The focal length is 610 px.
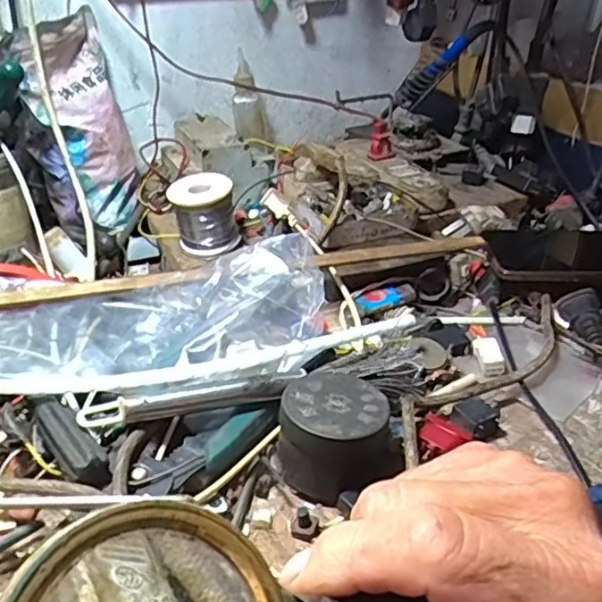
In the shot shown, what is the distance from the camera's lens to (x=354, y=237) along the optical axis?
52.2 centimetres

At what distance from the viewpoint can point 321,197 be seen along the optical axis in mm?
542

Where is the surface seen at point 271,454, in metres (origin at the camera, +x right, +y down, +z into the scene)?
(-0.017, 0.089, 0.355)

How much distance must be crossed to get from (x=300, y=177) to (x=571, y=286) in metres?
0.25

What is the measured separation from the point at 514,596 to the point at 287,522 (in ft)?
0.61

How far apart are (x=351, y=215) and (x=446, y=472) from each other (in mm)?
342

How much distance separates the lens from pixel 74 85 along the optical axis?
52.4 cm

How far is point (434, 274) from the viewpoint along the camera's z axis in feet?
1.64

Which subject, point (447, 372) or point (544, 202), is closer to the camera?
point (447, 372)

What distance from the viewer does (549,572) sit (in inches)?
5.88

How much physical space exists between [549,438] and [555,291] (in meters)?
0.15

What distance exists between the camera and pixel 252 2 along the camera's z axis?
63.3 cm

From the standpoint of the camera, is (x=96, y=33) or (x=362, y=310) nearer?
(x=362, y=310)

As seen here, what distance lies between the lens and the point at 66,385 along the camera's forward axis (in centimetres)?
33.5

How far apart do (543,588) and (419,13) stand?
61.5cm

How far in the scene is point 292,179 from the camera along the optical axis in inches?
22.47

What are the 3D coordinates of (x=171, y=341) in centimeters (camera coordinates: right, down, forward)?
(-8.1, 2.5, 38.2)

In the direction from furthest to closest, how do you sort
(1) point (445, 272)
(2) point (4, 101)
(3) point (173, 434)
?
(1) point (445, 272) > (2) point (4, 101) > (3) point (173, 434)

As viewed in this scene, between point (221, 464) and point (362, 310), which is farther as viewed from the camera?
point (362, 310)

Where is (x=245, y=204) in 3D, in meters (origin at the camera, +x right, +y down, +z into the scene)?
(-0.052, -0.089, 0.568)

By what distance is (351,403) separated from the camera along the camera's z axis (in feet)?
1.09

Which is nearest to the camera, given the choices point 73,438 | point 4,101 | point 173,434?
point 73,438

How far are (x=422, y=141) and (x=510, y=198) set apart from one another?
0.12 metres
